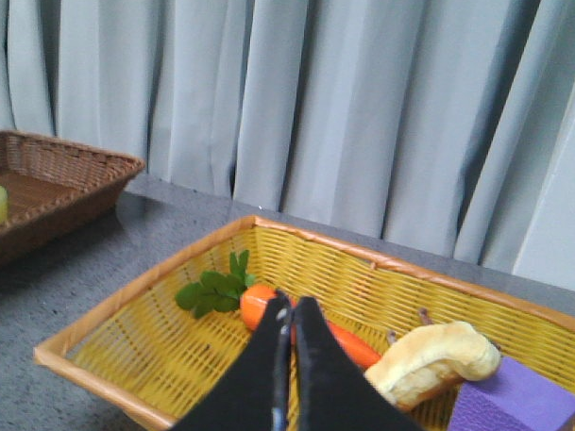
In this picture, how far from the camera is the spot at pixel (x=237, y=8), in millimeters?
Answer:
Approx. 629 millimeters
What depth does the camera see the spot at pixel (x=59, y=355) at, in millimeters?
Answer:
Approx. 292 millimeters
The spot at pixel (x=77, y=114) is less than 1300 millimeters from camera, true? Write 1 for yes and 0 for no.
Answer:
1
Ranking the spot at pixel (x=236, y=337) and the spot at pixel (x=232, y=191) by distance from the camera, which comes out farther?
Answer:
The spot at pixel (x=232, y=191)
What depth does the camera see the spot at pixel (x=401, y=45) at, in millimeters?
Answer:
Approx. 595 millimeters
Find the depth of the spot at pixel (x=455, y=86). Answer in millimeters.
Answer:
Approx. 598 millimeters
